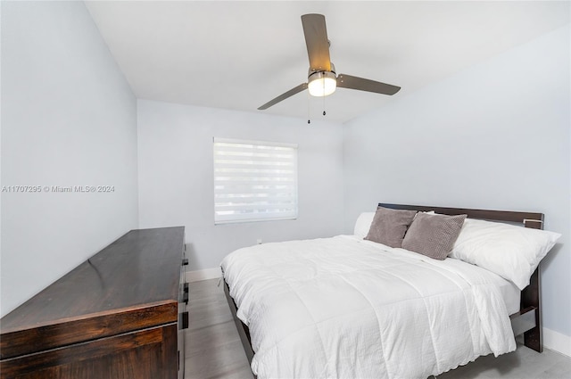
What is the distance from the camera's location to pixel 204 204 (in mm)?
3395

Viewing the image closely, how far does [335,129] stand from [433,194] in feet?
6.79

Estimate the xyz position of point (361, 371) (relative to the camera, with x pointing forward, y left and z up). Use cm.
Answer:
(114, -38, -90)

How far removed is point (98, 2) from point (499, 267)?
3.30 metres

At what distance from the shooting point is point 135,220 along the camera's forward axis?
9.39ft

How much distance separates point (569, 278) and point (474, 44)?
79.7 inches

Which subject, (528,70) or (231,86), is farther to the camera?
(231,86)

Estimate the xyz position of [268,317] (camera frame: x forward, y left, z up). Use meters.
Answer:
(1.23, 0.09, -0.68)

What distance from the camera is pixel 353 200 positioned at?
4039mm

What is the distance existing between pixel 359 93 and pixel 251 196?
213 cm

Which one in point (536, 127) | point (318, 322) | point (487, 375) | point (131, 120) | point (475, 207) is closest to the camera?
point (318, 322)

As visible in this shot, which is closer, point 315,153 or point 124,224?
point 124,224

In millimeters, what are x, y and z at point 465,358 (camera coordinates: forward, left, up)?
(1372, -1069, -1003)

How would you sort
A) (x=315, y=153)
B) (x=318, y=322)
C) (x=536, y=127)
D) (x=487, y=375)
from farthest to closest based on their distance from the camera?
(x=315, y=153), (x=536, y=127), (x=487, y=375), (x=318, y=322)

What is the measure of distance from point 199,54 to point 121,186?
4.87 ft

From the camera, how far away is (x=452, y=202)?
2.54 meters

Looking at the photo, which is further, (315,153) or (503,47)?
(315,153)

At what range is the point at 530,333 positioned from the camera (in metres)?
1.87

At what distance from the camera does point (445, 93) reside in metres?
2.60

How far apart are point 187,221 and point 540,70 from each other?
4032 mm

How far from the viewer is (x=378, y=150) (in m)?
3.53

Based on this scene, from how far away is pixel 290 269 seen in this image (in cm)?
172

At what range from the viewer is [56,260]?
3.71 ft
